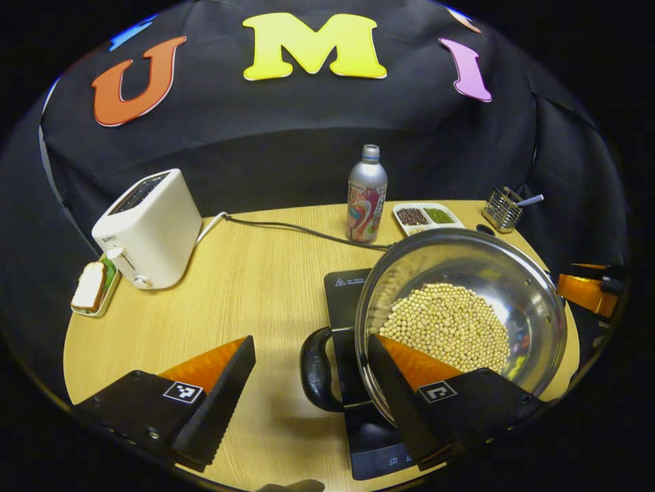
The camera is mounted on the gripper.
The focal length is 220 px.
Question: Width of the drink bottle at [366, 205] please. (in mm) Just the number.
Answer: 57

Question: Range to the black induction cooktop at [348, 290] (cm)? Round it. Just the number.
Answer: 25

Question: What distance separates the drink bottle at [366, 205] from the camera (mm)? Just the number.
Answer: 319

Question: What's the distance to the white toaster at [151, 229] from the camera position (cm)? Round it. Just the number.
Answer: 25

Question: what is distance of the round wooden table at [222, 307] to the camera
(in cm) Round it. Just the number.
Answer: 30

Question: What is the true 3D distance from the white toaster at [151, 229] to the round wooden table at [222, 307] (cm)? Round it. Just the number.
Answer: 17

